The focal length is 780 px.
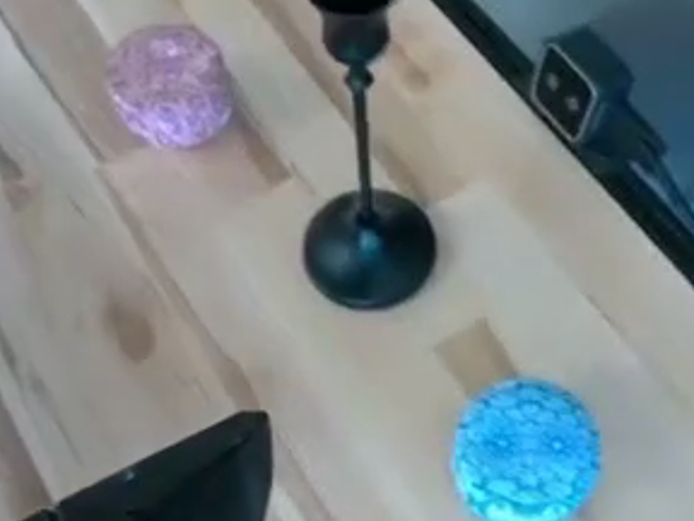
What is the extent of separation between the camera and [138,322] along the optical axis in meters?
0.407

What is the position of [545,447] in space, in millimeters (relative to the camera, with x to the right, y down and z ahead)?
(83, 78, 314)

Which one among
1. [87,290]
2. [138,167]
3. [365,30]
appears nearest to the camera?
[365,30]

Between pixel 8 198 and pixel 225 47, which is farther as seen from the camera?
pixel 225 47

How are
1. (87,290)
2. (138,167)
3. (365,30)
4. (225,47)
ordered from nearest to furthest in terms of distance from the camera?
1. (365,30)
2. (87,290)
3. (138,167)
4. (225,47)

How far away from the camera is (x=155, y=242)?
1.411ft

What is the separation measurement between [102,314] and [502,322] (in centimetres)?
20.0

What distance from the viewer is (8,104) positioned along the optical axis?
486mm

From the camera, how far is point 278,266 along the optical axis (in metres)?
0.418

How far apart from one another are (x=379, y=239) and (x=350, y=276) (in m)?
0.023

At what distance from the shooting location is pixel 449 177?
0.439m

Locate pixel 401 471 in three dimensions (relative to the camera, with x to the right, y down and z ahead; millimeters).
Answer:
(25, 98, 356)

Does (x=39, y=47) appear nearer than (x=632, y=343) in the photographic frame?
No

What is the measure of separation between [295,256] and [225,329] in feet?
0.173

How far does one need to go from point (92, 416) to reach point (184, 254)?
9.4cm

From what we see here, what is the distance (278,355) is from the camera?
39.1 cm

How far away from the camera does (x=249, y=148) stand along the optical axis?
1.503 ft

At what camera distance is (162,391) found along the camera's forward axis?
0.386 m

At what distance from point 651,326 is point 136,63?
0.301 meters

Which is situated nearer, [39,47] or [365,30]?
[365,30]

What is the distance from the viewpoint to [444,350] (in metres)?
0.385

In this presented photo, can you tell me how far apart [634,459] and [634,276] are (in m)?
0.101

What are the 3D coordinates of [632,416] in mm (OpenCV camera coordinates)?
(138, 75, 359)
